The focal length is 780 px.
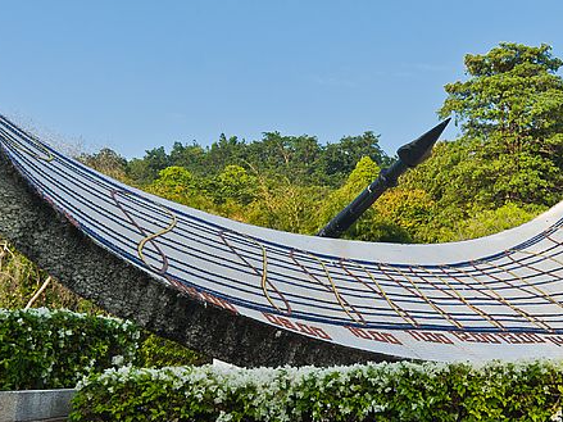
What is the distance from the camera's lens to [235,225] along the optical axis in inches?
255

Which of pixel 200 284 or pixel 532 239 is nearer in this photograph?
pixel 200 284

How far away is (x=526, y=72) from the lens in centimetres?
2001

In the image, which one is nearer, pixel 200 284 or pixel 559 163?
pixel 200 284

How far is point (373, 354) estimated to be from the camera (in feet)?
15.2

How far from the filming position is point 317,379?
3417 mm

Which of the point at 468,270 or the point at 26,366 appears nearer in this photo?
the point at 26,366

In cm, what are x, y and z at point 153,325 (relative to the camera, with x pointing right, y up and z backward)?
(-67, -60, -421)

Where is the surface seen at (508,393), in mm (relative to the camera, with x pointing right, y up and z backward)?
(1003, -809, -3337)

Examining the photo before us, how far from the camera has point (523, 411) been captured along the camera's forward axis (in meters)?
3.29

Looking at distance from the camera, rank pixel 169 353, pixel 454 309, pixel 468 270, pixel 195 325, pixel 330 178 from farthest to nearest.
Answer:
pixel 330 178, pixel 169 353, pixel 468 270, pixel 454 309, pixel 195 325

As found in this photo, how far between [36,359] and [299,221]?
45.7 feet

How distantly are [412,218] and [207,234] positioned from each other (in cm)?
1446

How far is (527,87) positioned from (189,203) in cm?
938

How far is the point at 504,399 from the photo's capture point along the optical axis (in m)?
3.31

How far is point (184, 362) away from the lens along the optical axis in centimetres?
1033

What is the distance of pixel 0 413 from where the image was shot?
132 inches

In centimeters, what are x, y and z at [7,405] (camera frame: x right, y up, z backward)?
(-111, -80, -335)

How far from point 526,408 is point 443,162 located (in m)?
17.8

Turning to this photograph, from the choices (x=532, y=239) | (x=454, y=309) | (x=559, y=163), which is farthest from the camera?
(x=559, y=163)

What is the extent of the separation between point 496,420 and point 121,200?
10.6 ft

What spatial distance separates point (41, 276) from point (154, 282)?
12149 millimetres

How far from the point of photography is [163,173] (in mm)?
27581
